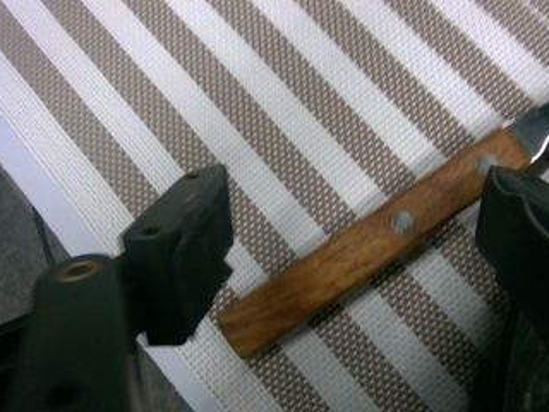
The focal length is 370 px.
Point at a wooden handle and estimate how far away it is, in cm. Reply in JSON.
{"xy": [364, 248], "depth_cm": 10.4}
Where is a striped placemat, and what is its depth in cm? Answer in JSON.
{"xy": [326, 95], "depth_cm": 12.7}
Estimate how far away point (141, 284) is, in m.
0.068
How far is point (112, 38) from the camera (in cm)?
13.5
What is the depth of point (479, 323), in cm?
11.1
